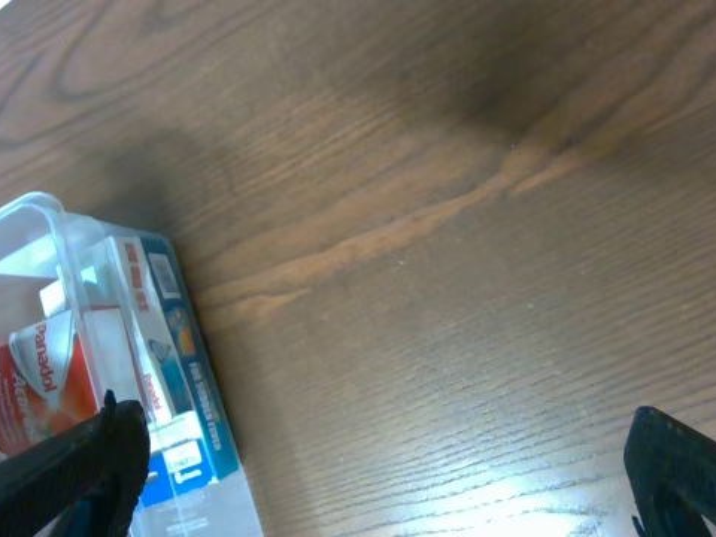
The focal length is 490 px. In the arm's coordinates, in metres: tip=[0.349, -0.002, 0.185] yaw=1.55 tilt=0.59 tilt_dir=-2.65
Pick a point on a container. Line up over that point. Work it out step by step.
Container: at (21, 275)
Spot straight below the gripper: (493, 351)
Gap right in the picture ≈ -0.310 m
Gap up in the picture ≈ 0.046 m
Picture right, in the arm's axes = (cos(yaw), sin(yaw)) = (cos(1.55), sin(1.55)) = (0.021, 1.000)
Picture up, in the arm's axes = (-sin(yaw), cos(yaw)) = (-1.000, 0.021)
Move = gap right × picture right + gap up × picture up = -0.310 × (0.021, 1.000) + 0.046 × (-1.000, 0.021) = (-0.053, -0.309) m
Target = tip + move = (0.349, -0.002) + (-0.053, -0.309) = (0.296, -0.311) m
Length of the move = √((-0.053)² + (-0.309)²) = 0.314 m
Lined up to begin with (within 0.02 m)? 0.314 ≥ 0.02, so no
